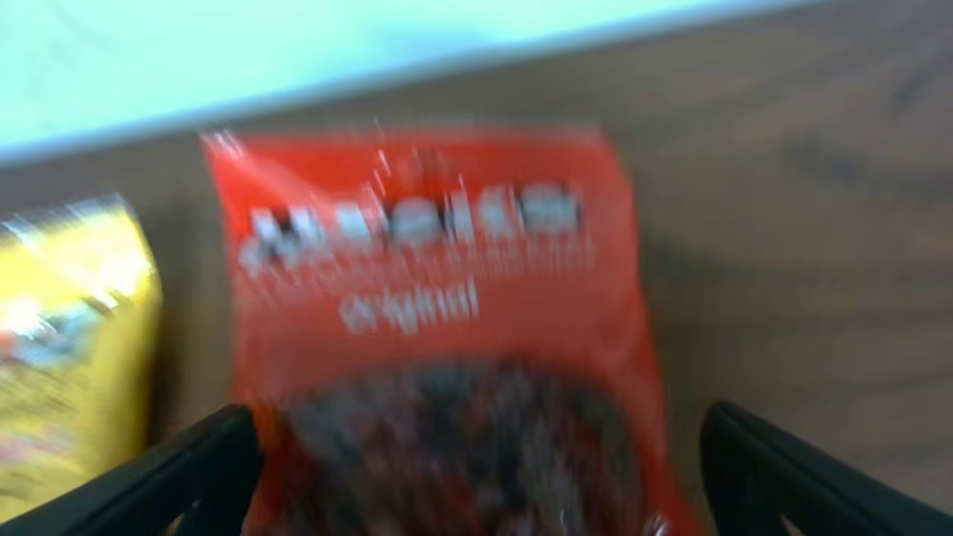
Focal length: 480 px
If someone meant to list the red snack packet at column 448, row 384 and the yellow snack packet at column 81, row 292 from left to right but mistakenly went right to left, which would they name first, the yellow snack packet at column 81, row 292 or the red snack packet at column 448, row 384?
The red snack packet
Suppose the yellow snack packet at column 81, row 292 were carried across to the other side of the gripper. Would the gripper then be to the left of it, as the camera sees it?
Yes
If a banner gradually covered the image from the bottom up, which of the red snack packet at column 448, row 384 or the yellow snack packet at column 81, row 292 would be hidden first?
The red snack packet
